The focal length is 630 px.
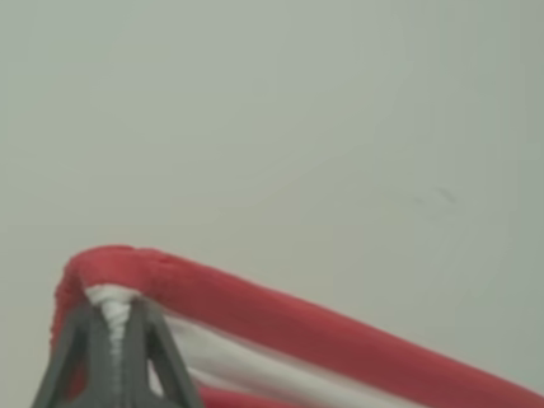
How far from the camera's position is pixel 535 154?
2.345ft

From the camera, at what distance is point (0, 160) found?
0.983ft

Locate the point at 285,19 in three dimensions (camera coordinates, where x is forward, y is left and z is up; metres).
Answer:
(0.555, -0.008, 0.153)

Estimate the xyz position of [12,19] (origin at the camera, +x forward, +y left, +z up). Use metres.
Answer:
(0.326, 0.140, 0.104)

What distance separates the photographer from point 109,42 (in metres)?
0.395

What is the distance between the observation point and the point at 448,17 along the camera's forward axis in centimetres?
67.4

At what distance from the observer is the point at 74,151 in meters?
0.350

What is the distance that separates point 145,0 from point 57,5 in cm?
8.4

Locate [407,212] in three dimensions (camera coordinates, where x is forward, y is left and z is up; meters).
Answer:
(0.615, -0.117, -0.009)

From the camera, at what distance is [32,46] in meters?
0.335

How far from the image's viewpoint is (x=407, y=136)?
0.635 meters

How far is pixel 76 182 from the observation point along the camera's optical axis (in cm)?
34.0

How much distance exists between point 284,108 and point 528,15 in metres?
0.324

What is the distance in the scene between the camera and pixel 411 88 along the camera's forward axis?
0.643m
